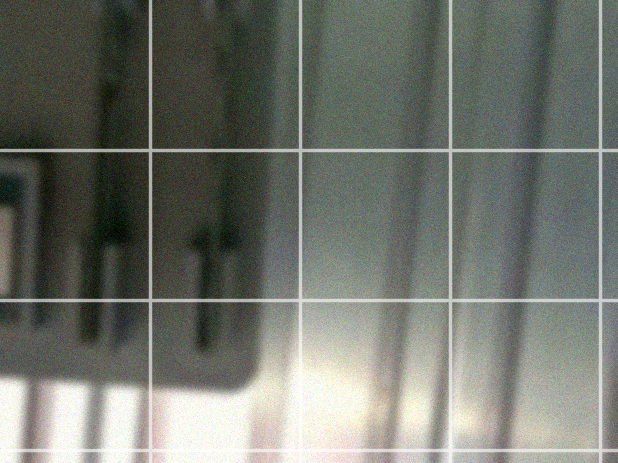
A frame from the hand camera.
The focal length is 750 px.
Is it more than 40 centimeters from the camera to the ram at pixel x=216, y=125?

nope

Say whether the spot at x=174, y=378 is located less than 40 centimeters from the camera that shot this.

yep

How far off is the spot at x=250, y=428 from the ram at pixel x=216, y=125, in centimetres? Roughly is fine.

10

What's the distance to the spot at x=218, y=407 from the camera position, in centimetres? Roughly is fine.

26

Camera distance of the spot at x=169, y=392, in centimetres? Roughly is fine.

26

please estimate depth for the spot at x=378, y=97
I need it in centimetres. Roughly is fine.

26

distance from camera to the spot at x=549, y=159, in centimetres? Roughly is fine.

26

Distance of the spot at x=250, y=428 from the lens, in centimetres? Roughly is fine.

26

